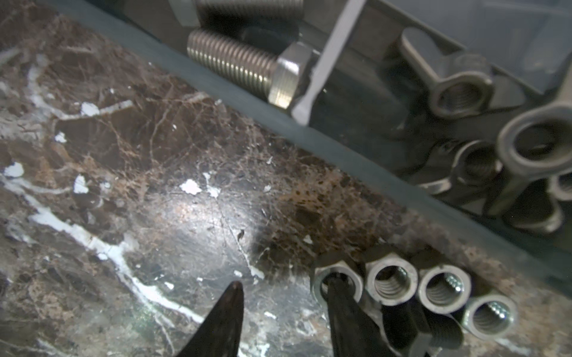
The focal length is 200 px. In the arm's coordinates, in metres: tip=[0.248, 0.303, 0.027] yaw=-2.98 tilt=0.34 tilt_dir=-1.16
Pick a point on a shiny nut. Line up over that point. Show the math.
Shiny nut: pixel (334, 263)
Where the gripper would land: (286, 270)
Offset right in the picture ≈ 0.024 m
Offset up in the picture ≈ 0.010 m
Picture right, in the arm's axes = (cos(yaw), sin(yaw)) = (cos(-2.98), sin(-2.98)) = (-0.987, -0.161)
Picture up, in the arm's axes = (-sin(yaw), cos(yaw)) = (0.161, -0.987)
Move = offset right * picture right + offset up * picture up = 0.024 * (-0.987, -0.161) + 0.010 * (0.161, -0.987) = (-0.022, -0.014) m
New position = tip + move = (0.248, 0.303) + (-0.022, -0.014) = (0.226, 0.289) m
Distance to move = sqrt((-0.022)^2 + (-0.014)^2) = 0.026 m
Lined up before the move (within 0.02 m)? 0.026 >= 0.02, so no
